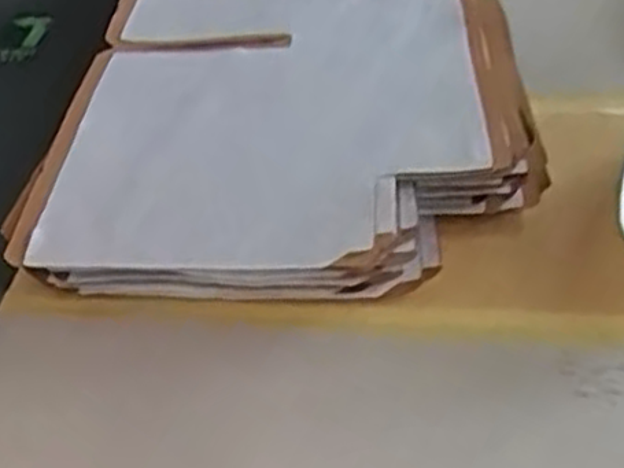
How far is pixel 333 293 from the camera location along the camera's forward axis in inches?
14.25

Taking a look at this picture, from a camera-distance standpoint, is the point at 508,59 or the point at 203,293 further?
the point at 508,59

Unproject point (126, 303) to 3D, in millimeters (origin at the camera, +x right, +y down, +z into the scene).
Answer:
(-78, 29, 378)

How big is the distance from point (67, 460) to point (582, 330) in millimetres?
199

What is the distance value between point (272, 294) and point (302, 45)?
15.0 centimetres

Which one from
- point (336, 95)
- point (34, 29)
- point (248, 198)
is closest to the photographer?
point (248, 198)

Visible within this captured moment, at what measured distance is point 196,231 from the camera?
13.91 inches

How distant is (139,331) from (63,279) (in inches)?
1.48

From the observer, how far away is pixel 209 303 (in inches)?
14.67

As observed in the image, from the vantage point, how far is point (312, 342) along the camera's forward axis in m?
0.357

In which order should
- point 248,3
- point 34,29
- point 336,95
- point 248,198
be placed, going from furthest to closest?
point 34,29
point 248,3
point 336,95
point 248,198

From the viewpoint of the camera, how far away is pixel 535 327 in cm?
36.1

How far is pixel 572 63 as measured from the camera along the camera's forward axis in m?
0.634

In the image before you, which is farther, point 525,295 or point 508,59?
point 508,59

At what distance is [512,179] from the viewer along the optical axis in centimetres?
38.3

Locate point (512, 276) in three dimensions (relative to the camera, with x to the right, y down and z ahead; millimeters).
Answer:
(82, 18, 384)

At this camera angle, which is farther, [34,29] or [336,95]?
[34,29]

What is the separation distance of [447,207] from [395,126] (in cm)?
4.2

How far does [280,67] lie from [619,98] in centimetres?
17.4

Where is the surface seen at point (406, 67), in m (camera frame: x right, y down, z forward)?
(0.044, -0.077, 0.436)

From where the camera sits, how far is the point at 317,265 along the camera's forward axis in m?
0.335

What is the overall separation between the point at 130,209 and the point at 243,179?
4.9 centimetres

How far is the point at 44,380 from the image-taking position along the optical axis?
35.0cm
